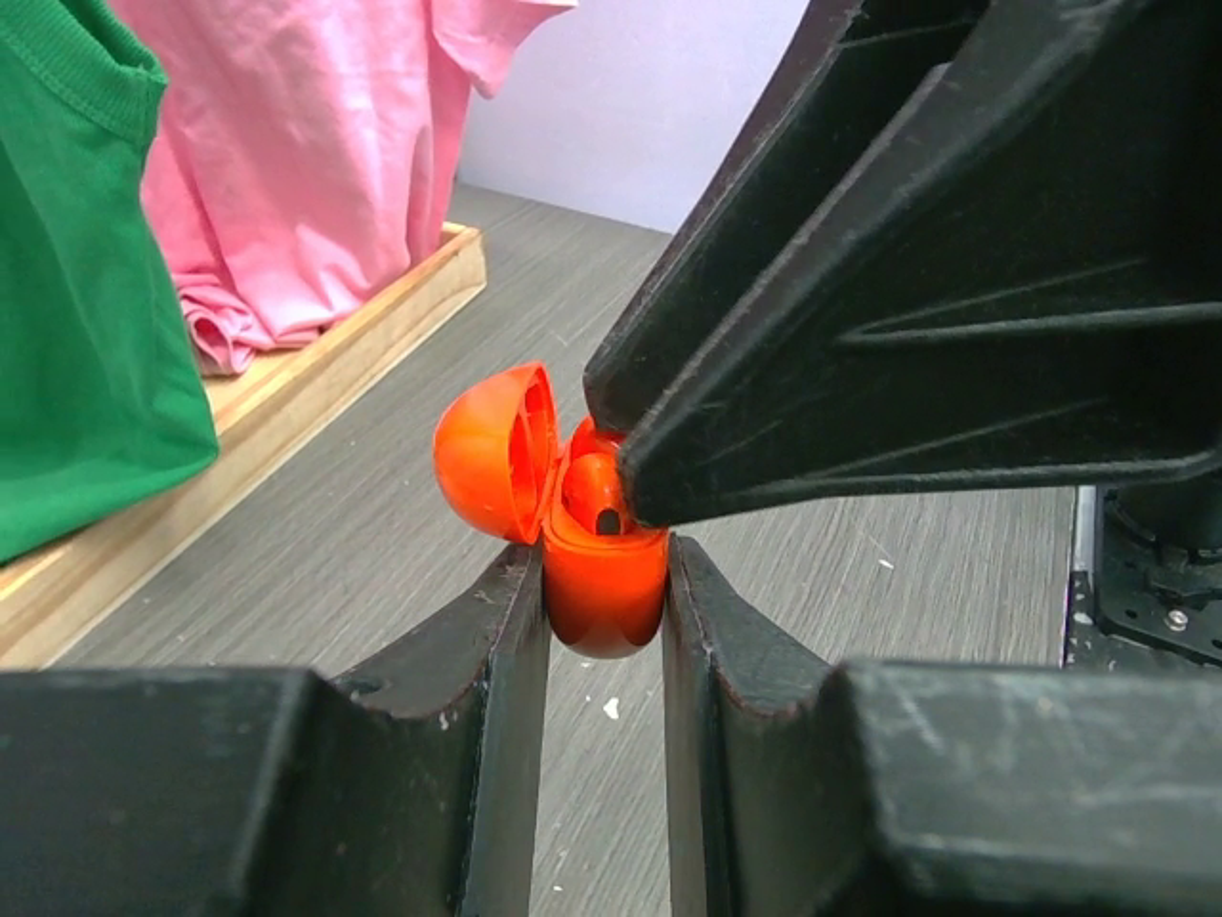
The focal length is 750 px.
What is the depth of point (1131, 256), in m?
0.087
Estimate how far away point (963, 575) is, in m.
0.425
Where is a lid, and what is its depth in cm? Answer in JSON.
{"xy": [493, 440], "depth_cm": 11.2}
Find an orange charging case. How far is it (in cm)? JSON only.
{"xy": [506, 476], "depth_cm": 11.0}
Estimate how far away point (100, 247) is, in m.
0.291
